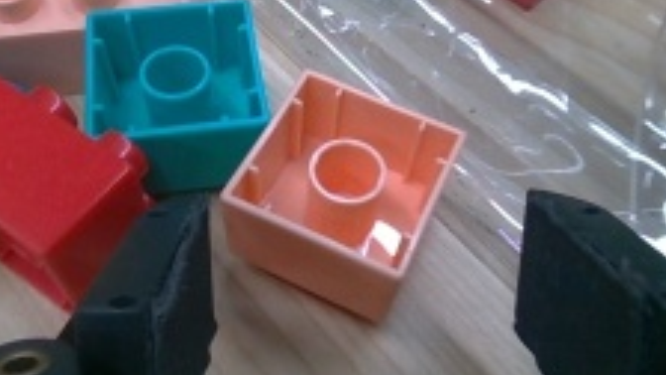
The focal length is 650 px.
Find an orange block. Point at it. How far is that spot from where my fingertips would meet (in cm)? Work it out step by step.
Where the fingertips would meet: at (362, 243), depth ≈ 11.2 cm
Orange block: at (322, 153), depth ≈ 10.8 cm
Forward = object depth − fingertip depth = 10.8 − 11.2 = -0.4 cm
Right of the fingertips ≈ -0.7 cm
Down from the fingertips ≈ -1.5 cm
Straight-line distance = √(forward² + right² + down²) = √((-0.4)² + (-0.7)² + (-1.5)²) = 1.7 cm
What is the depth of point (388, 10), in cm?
16.0
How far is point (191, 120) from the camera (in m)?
0.120
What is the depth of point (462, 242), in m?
0.128
